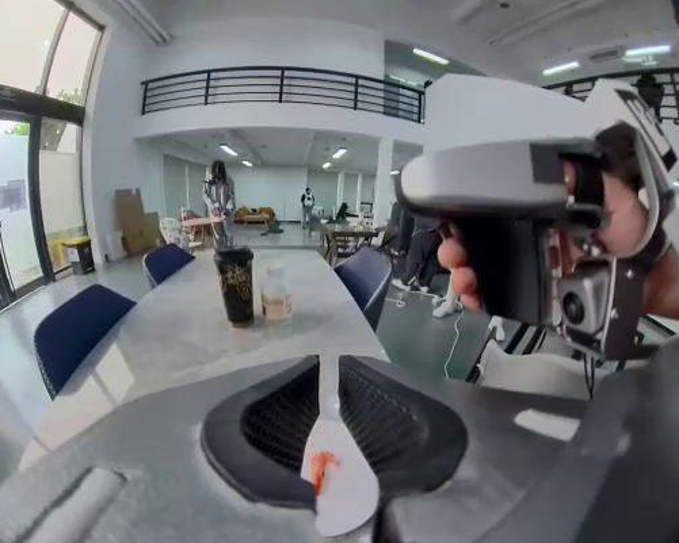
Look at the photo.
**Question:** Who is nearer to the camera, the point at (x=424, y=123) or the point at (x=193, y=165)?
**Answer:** point at (x=424, y=123)

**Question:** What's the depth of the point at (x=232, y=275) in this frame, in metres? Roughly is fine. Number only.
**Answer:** 0.4

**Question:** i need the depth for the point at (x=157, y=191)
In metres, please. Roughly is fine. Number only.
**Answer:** 3.9

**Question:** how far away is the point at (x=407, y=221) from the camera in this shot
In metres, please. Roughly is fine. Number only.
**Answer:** 3.5

